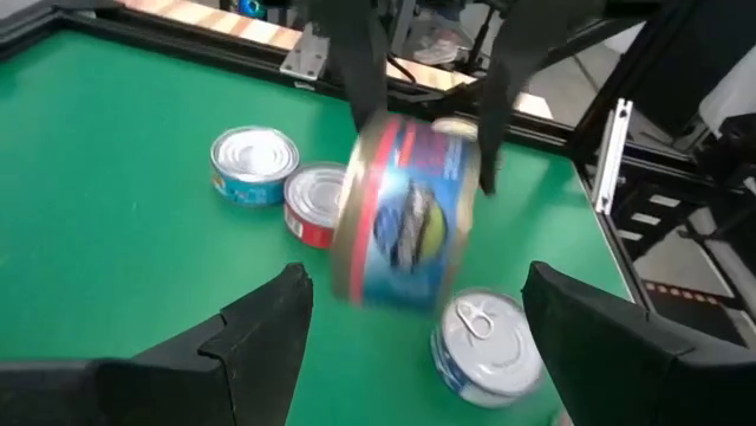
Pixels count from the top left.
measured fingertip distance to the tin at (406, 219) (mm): 33
